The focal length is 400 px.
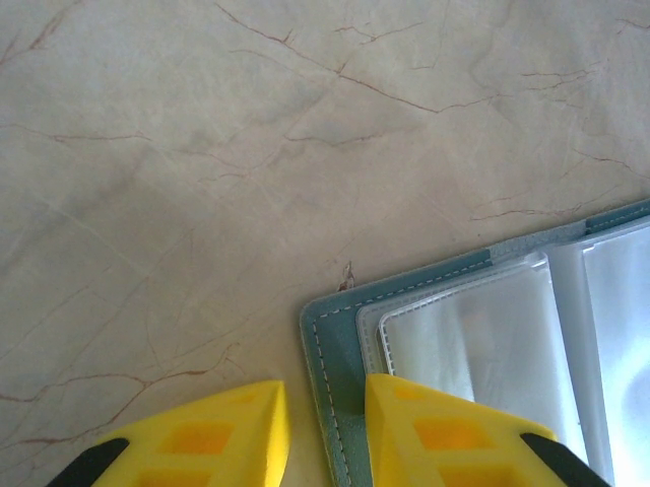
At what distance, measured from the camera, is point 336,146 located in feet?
0.317

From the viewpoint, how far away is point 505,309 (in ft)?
0.365

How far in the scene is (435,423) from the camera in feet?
0.228

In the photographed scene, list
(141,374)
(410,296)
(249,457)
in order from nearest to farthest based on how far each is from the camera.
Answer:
1. (249,457)
2. (141,374)
3. (410,296)

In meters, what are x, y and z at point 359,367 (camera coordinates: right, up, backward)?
(0.010, -0.030, -0.097)

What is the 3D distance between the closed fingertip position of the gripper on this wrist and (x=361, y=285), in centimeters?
2.8

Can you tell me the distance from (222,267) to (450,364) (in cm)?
6.3

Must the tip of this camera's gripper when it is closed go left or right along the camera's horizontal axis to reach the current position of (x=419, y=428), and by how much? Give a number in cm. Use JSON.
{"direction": "right", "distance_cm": 1.7}

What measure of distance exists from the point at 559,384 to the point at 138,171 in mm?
131

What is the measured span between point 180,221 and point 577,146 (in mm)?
128

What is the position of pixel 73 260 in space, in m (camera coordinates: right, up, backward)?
(-0.047, -0.003, -0.075)

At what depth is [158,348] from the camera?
81mm

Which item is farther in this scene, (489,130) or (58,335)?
(489,130)

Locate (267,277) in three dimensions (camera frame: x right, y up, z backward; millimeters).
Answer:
(-12, -7, -90)

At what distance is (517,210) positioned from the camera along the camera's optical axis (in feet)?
0.398

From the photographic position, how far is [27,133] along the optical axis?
7.2 cm

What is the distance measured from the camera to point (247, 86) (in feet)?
0.288

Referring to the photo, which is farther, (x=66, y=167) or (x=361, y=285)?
(x=361, y=285)

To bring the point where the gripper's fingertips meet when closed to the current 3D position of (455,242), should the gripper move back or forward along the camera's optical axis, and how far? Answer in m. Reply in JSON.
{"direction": "forward", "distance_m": 0.019}

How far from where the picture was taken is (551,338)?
0.119m

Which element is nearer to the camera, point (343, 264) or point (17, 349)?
point (17, 349)

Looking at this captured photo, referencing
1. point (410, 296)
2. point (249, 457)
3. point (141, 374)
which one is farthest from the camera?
point (410, 296)

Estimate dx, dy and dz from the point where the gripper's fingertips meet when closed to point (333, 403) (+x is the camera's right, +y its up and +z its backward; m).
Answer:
(0.003, -0.003, -0.002)

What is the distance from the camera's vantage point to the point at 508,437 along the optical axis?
0.202ft

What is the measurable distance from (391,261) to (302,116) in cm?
4.2

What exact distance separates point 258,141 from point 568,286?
4.05 inches

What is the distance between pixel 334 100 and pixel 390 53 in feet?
0.071
